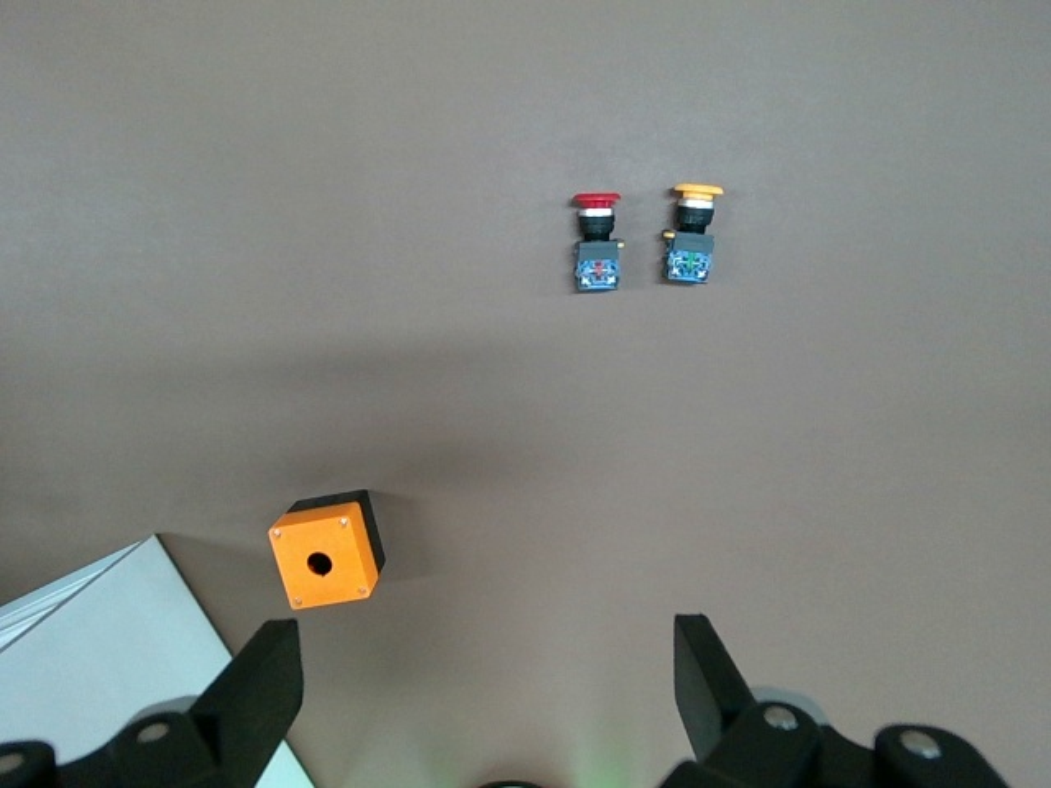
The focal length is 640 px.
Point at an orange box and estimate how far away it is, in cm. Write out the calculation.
Position in the image: (325, 542)
Edge pixels: (313, 498), (341, 601)
Span in the image = √((341 − 313)² + (601 − 498)²) = 107 px
Actual span ≈ 9.5 cm
Depth = focal length × actual span ÷ span in the image = 640 × 9.5 ÷ 107 = 56.8 cm
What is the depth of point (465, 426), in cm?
57.7
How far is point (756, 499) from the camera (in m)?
0.59
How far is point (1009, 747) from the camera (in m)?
0.65
